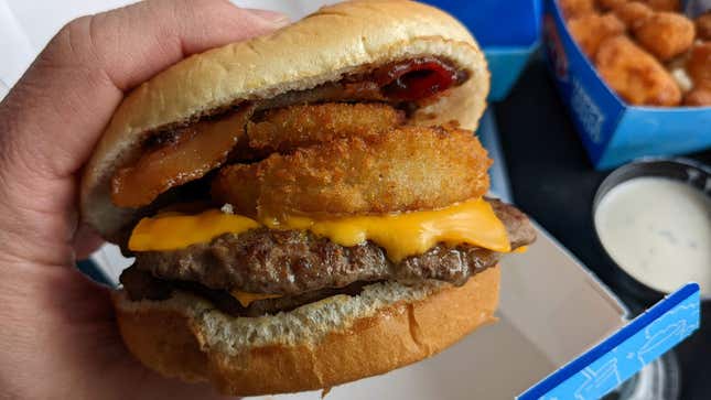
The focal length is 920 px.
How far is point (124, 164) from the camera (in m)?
0.24
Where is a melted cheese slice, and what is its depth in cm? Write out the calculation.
Position in the image: (341, 231)
Endpoints: (132, 235), (503, 228)
Span in pixels = √((503 - 132)² + (235 - 228)²) = 371 px
Physical span ≈ 9.6 cm
Depth = focal length · physical span / span in pixels = 920 · 9.6 / 371 = 23.8 cm
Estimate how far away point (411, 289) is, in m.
0.24
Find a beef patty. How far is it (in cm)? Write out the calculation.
Position in the image: (320, 259)
Endpoints: (138, 269), (535, 236)
Span in pixels = √((535 - 138)² + (269 - 236)²) = 398 px
Physical span ≈ 10.1 cm
Depth = focal length · physical span / span in pixels = 920 · 10.1 / 398 = 23.3 cm
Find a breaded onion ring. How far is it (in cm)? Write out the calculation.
Position in the image: (361, 175)
Endpoints: (213, 193), (488, 162)
Span in pixels = √((488 - 213)² + (193 - 162)²) = 277 px
Physical span ≈ 7.0 cm
Depth = focal length · physical span / span in pixels = 920 · 7.0 / 277 = 23.2 cm
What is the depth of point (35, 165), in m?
0.24
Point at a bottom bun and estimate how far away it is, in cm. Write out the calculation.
Position in the image: (305, 336)
Endpoints: (130, 349), (494, 320)
Span in pixels = √((494 - 130)² + (349 - 320)²) = 365 px
Physical span ≈ 9.3 cm
Depth = focal length · physical span / span in pixels = 920 · 9.3 / 365 = 23.4 cm
